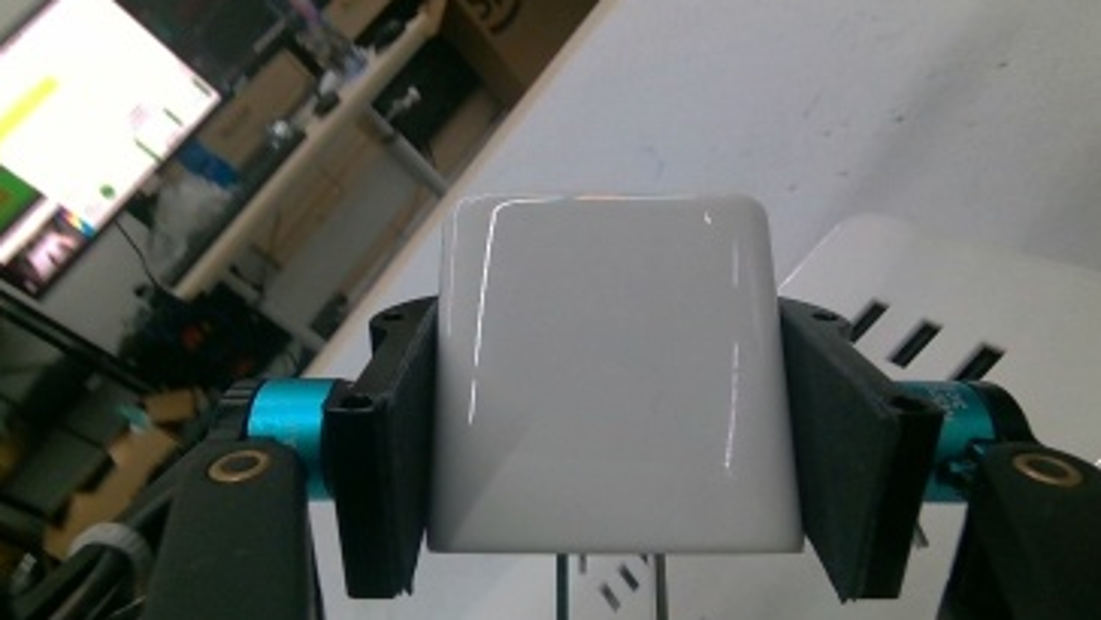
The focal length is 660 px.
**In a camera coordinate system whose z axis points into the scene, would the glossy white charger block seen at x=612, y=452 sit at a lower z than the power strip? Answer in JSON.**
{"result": "yes"}

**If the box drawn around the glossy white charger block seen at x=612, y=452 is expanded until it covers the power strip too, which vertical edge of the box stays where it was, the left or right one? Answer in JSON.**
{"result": "left"}

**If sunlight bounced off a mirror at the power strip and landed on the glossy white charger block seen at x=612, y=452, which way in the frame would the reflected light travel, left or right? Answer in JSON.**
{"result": "left"}

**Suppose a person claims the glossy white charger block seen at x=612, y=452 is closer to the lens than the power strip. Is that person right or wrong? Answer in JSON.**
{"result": "right"}

